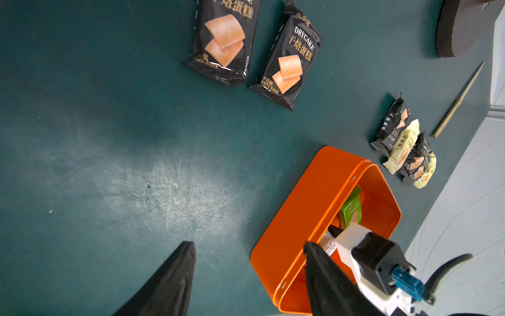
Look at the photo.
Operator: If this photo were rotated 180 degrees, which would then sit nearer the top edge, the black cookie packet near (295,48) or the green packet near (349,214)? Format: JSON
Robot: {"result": "the green packet"}
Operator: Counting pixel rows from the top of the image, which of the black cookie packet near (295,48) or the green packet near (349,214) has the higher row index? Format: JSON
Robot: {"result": "the green packet"}
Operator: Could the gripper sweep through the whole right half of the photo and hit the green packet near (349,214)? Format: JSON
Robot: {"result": "yes"}
